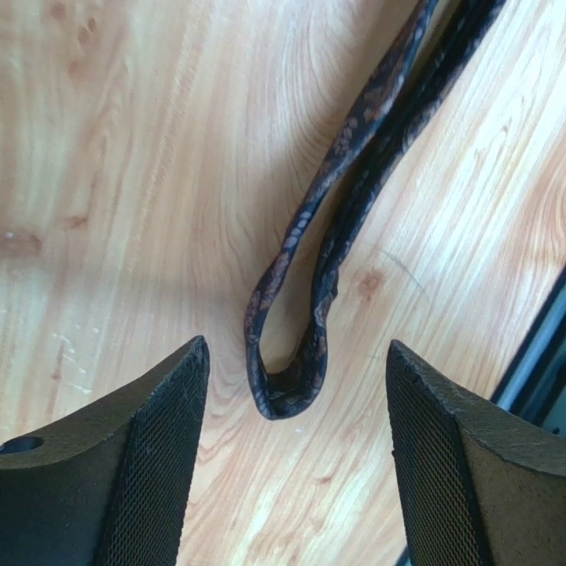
Input: Sideways distance, fingertips to the patterned fabric at pixel (387,119)?
[a] left: 4.0 centimeters
[b] right: 4.0 centimeters
Output: b
Input: Going 9 centimeters along the direction the fingers point: short of the patterned fabric at pixel (387,119) still?
[a] Yes
[b] No
Output: a
